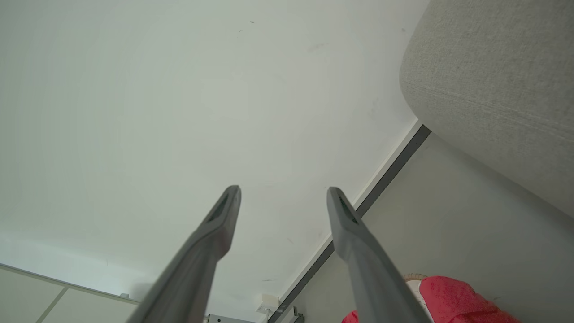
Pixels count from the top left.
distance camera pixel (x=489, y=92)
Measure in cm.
20.2 cm
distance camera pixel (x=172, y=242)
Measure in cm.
86.9 cm
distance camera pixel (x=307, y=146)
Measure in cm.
68.2 cm
